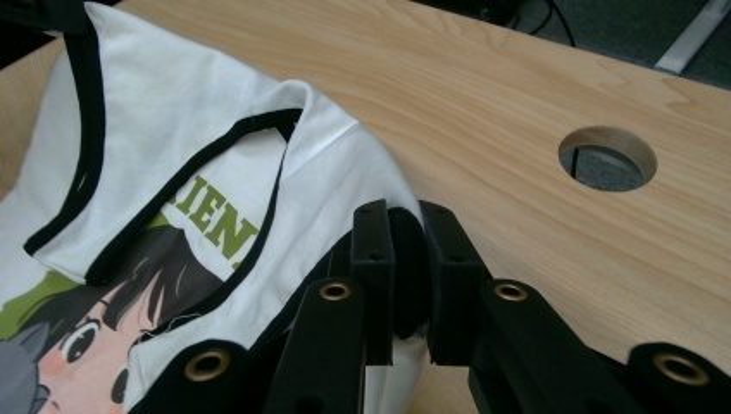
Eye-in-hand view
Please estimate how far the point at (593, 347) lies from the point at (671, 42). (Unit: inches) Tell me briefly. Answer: Taking depth into account, the point at (593, 347) and the point at (671, 42) are 60.7 in apart.
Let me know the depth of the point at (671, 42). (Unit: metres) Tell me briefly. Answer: The distance from the camera to the point at (671, 42) is 1.236 m.
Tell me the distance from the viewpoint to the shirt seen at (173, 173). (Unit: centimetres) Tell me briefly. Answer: The depth of the shirt seen at (173, 173) is 23.7 cm.
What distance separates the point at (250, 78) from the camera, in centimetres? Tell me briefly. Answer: The range from the camera to the point at (250, 78) is 21.9 cm.
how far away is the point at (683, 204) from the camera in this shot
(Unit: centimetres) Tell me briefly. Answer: The distance from the camera to the point at (683, 204) is 19.0 cm.
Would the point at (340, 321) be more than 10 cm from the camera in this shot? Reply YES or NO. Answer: NO
